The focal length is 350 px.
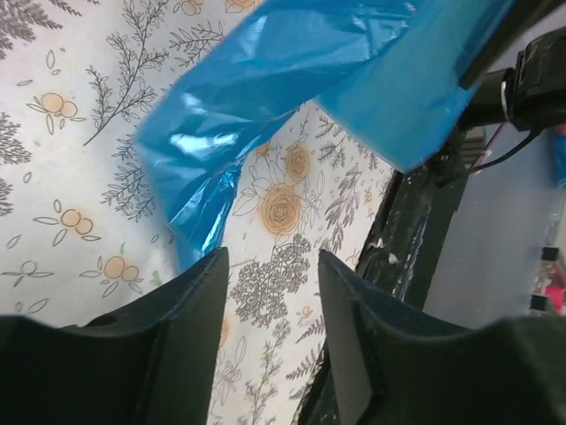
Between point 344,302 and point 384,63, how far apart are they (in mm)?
110

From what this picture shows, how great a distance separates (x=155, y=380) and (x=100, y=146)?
16.9cm

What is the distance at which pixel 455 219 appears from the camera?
1.514ft

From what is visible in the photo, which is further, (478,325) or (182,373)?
(478,325)

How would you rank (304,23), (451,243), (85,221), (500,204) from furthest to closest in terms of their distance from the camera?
1. (500,204)
2. (451,243)
3. (85,221)
4. (304,23)

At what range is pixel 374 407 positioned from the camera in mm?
71

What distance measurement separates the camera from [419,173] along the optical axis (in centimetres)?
40.5

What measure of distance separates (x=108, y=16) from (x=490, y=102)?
1.295 ft

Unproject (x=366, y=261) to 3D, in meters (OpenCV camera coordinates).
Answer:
(0.093, 0.047, 0.355)

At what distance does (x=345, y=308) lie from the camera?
0.092 meters

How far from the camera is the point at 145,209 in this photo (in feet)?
0.695

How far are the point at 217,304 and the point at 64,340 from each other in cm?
8.6

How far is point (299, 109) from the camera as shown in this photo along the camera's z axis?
0.284m

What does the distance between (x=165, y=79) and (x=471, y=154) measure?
0.426 metres

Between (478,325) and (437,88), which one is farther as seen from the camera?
(478,325)

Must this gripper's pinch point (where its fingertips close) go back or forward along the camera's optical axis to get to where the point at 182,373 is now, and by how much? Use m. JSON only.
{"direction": "back", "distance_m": 0.069}

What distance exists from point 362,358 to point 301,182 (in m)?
0.221

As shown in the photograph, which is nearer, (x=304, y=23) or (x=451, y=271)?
(x=304, y=23)

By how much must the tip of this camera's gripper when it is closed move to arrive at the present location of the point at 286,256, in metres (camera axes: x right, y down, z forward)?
(0.010, 0.015, 0.133)

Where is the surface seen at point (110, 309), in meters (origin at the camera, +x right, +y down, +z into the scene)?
(-0.097, 0.055, 0.202)

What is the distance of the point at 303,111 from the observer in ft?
0.942

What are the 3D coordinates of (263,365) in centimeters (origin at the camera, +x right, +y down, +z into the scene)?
(-1.0, 11.8, 27.2)

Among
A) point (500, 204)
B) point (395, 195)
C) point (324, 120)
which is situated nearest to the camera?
point (324, 120)

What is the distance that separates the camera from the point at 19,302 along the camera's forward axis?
0.174 metres

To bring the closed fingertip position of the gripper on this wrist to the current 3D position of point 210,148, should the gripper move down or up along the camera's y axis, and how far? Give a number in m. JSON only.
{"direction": "up", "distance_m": 0.049}

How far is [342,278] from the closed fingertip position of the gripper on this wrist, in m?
0.048

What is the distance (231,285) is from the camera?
0.825 feet
